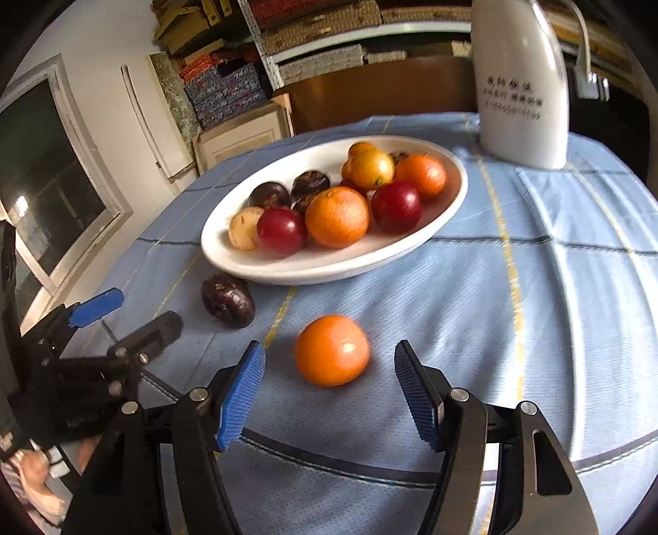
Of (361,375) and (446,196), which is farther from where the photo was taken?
(446,196)

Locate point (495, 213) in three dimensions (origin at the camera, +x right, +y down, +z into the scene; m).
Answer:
(0.147, -0.060, 0.186)

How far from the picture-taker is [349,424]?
11.4cm

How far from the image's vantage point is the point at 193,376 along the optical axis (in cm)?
15.9

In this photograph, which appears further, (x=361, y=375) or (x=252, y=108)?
(x=252, y=108)

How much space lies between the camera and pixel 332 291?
17.8 cm

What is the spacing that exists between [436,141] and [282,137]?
93.2 centimetres

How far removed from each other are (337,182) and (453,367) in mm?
235

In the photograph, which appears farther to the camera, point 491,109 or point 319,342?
point 491,109

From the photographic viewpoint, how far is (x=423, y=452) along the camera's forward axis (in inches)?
3.68

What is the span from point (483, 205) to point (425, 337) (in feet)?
0.492

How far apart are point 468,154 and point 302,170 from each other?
22.8cm

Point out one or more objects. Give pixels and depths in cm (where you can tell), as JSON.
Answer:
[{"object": "white plate", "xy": [329, 270], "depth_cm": 13.9}, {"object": "dark brown fruit", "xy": [228, 300], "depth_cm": 15.8}, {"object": "orange", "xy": [332, 350], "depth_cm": 11.5}, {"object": "tall white thermos jug", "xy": [522, 86]}]

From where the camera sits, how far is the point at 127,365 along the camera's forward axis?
87 mm

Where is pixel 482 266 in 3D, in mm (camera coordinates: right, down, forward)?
(106, -9, 155)

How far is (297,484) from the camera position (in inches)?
3.80

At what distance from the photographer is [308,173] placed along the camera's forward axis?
26.3 cm

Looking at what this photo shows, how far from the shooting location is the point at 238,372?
0.090 metres
